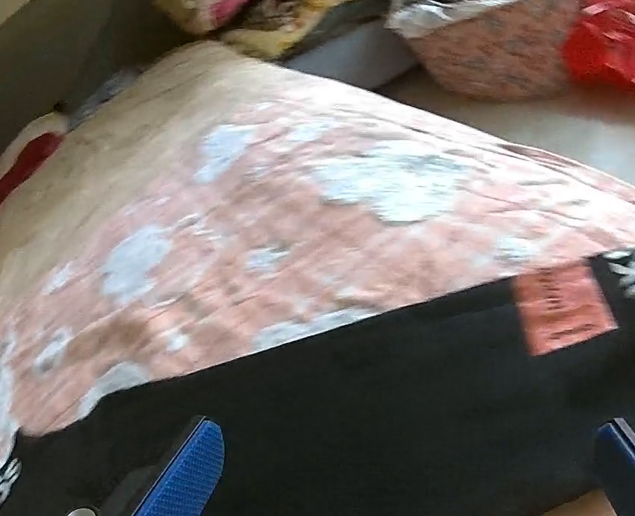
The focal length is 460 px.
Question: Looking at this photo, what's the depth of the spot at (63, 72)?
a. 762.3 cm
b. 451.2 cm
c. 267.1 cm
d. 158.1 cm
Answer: d. 158.1 cm

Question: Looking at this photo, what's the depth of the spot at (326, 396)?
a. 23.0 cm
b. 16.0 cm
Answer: a. 23.0 cm

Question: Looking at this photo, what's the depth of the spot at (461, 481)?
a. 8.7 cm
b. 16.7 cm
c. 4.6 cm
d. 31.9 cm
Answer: b. 16.7 cm

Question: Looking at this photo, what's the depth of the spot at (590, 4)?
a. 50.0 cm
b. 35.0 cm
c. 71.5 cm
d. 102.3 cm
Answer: d. 102.3 cm

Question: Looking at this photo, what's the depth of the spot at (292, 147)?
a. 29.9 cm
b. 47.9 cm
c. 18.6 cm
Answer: b. 47.9 cm

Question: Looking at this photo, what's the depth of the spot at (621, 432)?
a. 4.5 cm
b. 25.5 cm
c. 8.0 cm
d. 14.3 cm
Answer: c. 8.0 cm

